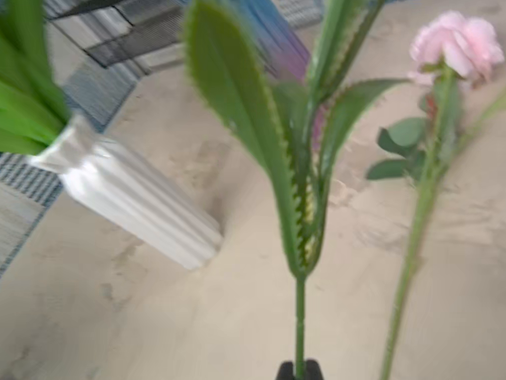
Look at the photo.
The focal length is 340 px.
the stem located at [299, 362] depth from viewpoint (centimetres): 9
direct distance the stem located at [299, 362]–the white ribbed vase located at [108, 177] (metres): 0.25
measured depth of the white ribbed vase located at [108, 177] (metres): 0.28
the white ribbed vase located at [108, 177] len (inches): 7
